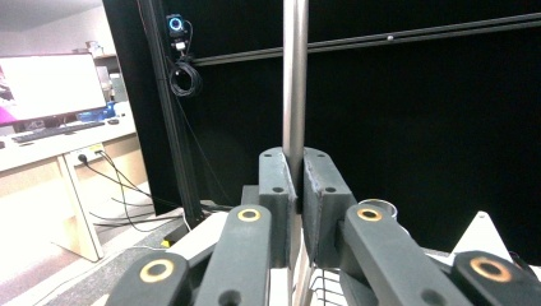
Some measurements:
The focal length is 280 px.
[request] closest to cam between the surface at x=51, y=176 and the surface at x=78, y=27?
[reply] The surface at x=51, y=176 is closer.
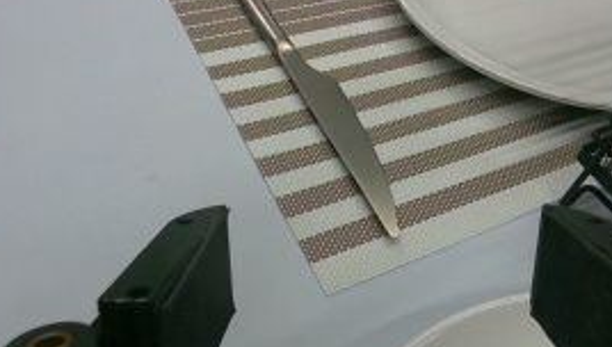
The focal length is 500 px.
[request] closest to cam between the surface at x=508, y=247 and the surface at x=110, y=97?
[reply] The surface at x=508, y=247 is closer.
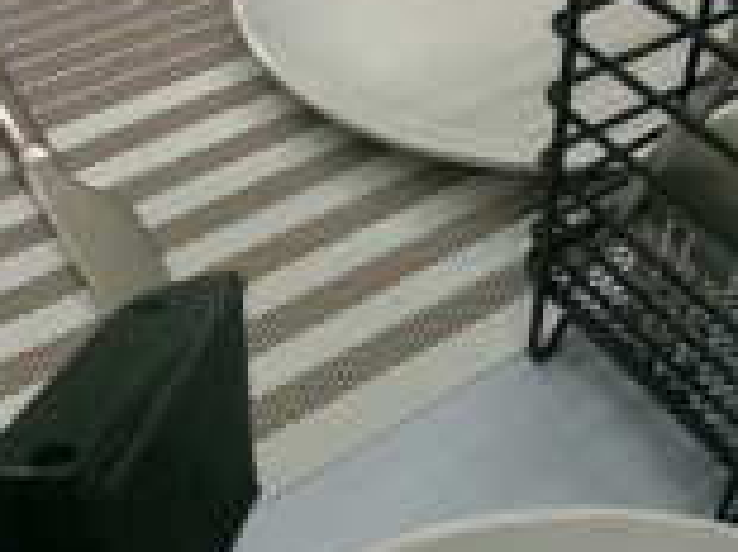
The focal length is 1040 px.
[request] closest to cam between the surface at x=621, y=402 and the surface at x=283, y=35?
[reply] The surface at x=621, y=402 is closer.
